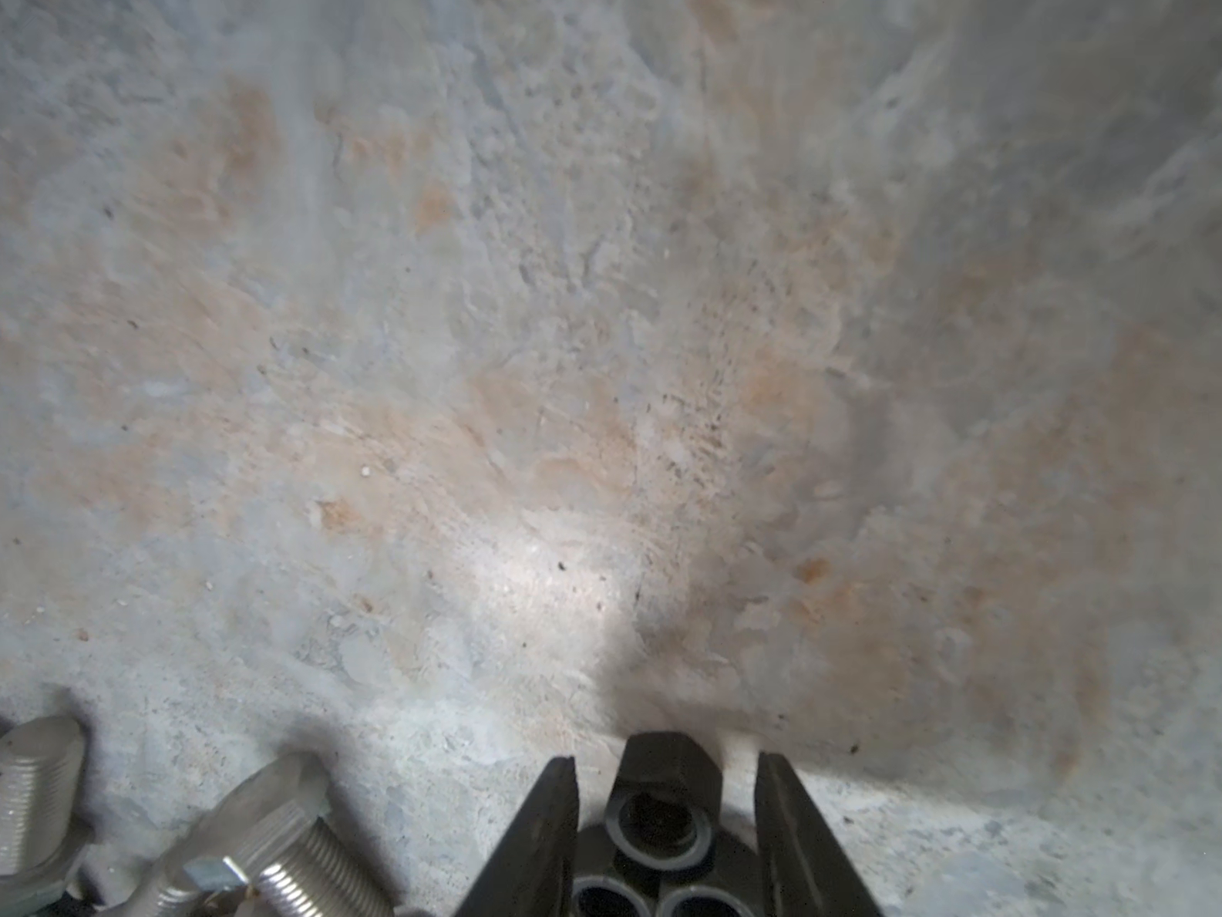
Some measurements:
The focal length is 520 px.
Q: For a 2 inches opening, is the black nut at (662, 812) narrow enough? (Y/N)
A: Y
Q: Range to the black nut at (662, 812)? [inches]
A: 4.0
